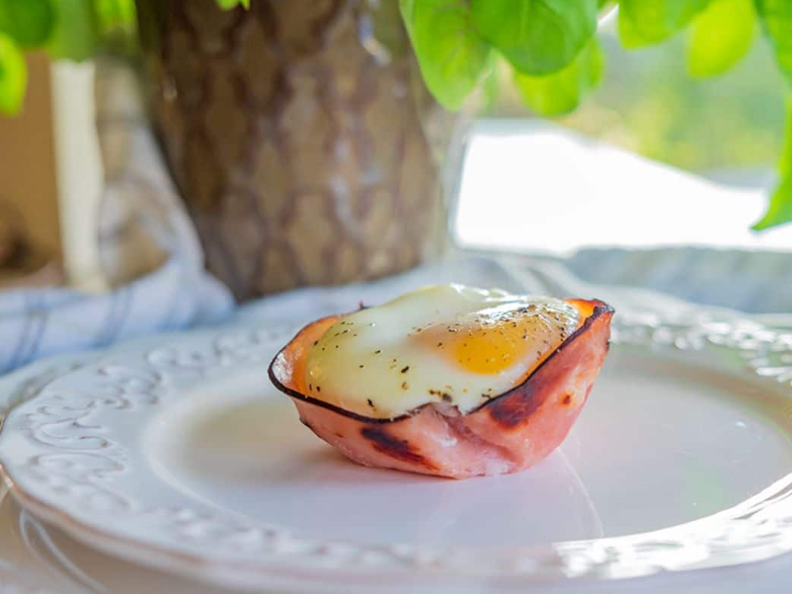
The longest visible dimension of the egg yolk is 3.6 centimeters.
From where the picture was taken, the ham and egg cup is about 33.6 centimeters away.
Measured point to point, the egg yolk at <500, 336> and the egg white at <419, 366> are 2.0 centimeters apart.
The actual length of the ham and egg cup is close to 7.3 centimeters.
